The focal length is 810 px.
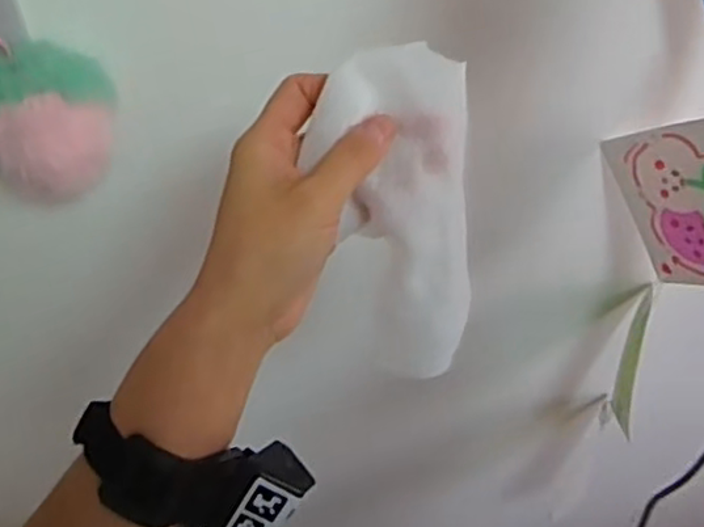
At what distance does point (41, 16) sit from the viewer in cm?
48.8

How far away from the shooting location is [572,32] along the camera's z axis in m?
0.631

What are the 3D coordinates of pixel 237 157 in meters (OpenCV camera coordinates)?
(-0.050, -0.047, 0.358)

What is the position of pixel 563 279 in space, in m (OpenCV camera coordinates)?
(0.216, 0.017, 0.845)

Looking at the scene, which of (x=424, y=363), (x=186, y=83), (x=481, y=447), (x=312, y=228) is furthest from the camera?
(x=481, y=447)

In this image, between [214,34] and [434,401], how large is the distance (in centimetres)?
61.0

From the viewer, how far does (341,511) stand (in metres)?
1.136

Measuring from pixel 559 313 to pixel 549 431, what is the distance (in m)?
0.192

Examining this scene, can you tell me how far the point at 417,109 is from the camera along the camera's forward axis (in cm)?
35.8

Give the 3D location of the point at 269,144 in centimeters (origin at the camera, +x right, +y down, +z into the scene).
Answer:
(-3.6, -5.2, 35.6)

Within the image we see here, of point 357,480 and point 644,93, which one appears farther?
point 357,480

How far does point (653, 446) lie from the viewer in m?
0.762

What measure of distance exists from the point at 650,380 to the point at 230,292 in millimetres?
533

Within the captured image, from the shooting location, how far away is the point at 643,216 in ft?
2.336

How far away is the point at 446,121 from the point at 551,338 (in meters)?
0.602

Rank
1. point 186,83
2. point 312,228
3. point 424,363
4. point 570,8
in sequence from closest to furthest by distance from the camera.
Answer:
point 312,228, point 424,363, point 186,83, point 570,8

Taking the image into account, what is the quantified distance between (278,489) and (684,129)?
45.4 centimetres

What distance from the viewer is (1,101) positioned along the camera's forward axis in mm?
469

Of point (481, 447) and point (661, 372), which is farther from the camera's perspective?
point (481, 447)

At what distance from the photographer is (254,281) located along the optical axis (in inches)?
13.35

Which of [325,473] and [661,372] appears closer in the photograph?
[661,372]

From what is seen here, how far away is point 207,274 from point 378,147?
93 mm

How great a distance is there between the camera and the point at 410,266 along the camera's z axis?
384mm
